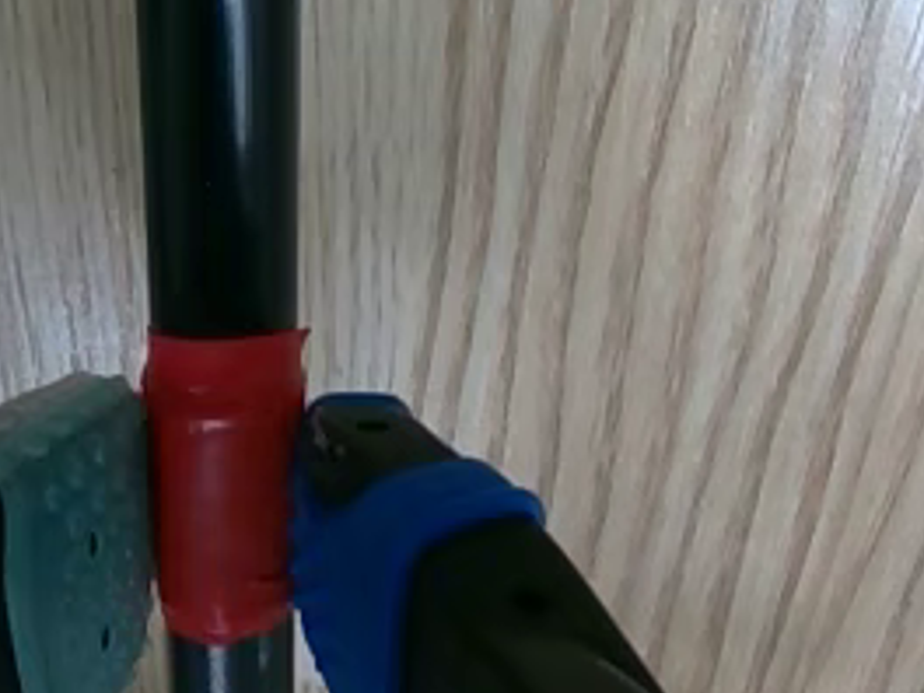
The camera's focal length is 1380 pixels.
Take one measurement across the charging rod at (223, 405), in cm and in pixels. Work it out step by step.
True span ≈ 1.2 cm
Opposite edges: (148, 406), (299, 405)
Span in pixels = √((299 - 148)² + (406 - 405)²) = 151 px
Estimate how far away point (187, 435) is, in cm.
10.9
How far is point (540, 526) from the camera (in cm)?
9.6
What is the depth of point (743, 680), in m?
0.16
